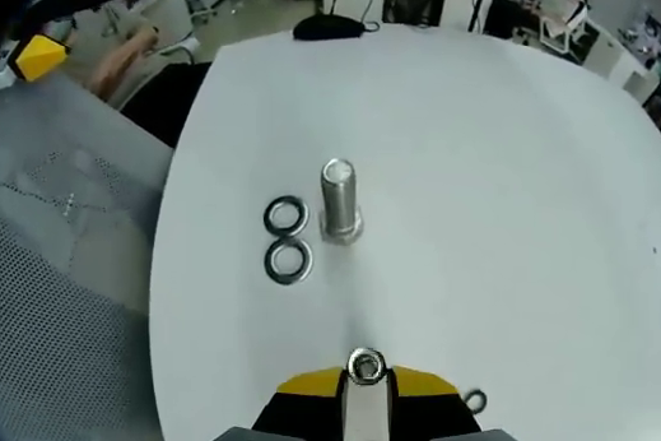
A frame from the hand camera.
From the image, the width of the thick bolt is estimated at 1.8 centimeters.
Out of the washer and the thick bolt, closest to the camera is the washer.
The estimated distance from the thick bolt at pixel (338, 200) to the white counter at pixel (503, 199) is 15.5 centimeters.
